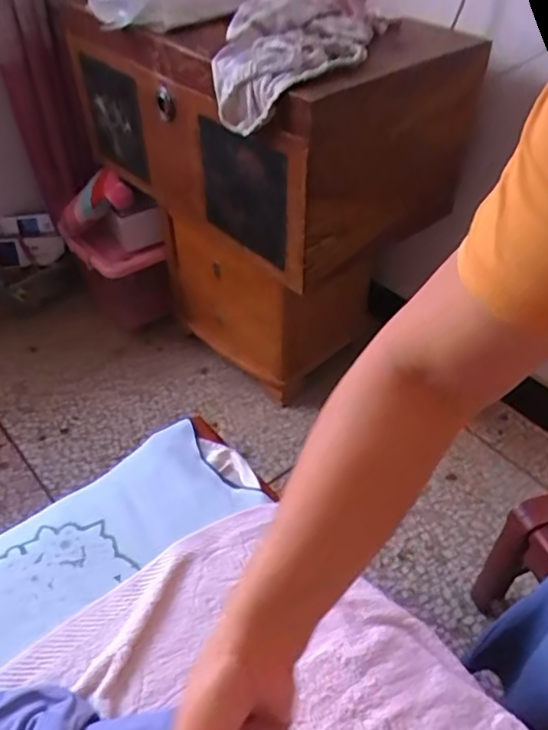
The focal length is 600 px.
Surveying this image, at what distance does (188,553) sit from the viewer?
2.360 feet

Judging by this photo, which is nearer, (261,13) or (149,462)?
(149,462)

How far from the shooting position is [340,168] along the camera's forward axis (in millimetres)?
1012

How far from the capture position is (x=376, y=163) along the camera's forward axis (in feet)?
3.520

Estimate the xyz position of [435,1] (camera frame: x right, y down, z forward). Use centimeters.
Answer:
(31.2, -70.3, 115.6)

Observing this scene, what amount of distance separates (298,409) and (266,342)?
216 mm

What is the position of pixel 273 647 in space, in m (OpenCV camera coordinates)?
(0.000, 0.175, 0.369)

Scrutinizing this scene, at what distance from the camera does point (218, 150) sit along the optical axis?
1096 millimetres

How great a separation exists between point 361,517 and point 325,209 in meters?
0.768

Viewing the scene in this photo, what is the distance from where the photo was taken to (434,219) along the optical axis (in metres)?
1.348

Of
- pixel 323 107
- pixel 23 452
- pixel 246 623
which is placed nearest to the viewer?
pixel 246 623

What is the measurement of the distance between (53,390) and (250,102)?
104.1cm

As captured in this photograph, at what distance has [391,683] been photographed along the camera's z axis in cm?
61.3

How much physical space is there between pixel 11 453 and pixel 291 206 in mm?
977

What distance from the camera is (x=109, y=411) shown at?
5.294 feet

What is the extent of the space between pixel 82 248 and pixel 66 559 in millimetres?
1081

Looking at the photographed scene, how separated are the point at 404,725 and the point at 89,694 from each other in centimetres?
31.8

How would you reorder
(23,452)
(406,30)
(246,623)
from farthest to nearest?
(23,452), (406,30), (246,623)

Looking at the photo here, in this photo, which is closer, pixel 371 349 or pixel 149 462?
pixel 371 349

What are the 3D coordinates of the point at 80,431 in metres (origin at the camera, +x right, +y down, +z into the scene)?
(-0.504, 0.174, 1.560)

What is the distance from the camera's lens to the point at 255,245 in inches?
44.62

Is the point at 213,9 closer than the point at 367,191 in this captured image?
No

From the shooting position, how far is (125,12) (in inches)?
40.90
